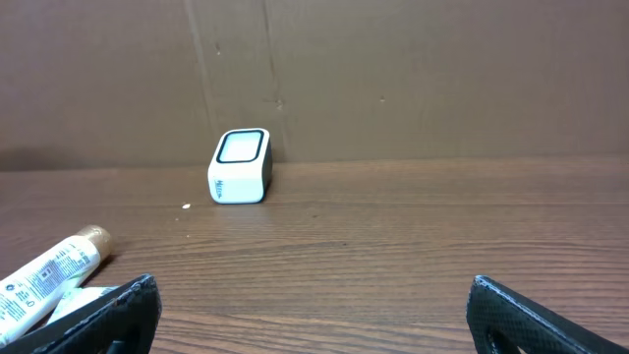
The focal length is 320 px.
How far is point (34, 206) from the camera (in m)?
0.586
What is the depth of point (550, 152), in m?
0.574
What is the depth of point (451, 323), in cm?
28.8
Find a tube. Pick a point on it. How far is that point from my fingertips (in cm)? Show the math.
Where the fingertips would meet: pixel (310, 292), depth ~ 9.5 cm
Tube: pixel (33, 288), depth ~ 32.7 cm
Ahead = object depth - fingertip depth = 32.7 - 9.5 = 23.2 cm
Right of the fingertips ~ -28.7 cm
Down from the fingertips ~ 8.2 cm
Straight-line distance = sqrt(ahead**2 + right**2 + down**2) = sqrt(23.2**2 + (-28.7)**2 + 8.2**2) = 37.8 cm
